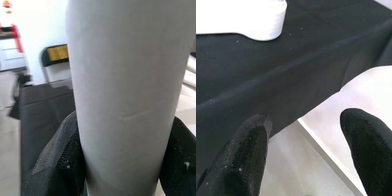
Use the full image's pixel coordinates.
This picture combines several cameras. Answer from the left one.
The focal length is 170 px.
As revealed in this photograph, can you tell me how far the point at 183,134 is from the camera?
6.3 centimetres

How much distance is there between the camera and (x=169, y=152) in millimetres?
63

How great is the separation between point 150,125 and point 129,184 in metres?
0.026

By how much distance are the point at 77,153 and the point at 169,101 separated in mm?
37

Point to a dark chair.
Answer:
(57, 53)

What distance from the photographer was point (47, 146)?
6.4 centimetres

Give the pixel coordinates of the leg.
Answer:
(128,81)

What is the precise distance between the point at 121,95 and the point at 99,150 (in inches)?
0.86

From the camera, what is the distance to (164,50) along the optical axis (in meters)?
0.053

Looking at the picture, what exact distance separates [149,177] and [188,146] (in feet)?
0.062

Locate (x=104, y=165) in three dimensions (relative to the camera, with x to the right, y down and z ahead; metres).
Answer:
(0.003, 0.025, 0.061)

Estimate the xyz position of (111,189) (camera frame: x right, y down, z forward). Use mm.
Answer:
(5, 35, 63)

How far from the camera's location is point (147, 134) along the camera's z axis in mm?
54

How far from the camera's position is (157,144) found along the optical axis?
58mm

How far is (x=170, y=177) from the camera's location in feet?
0.202

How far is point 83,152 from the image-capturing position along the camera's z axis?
6.5cm
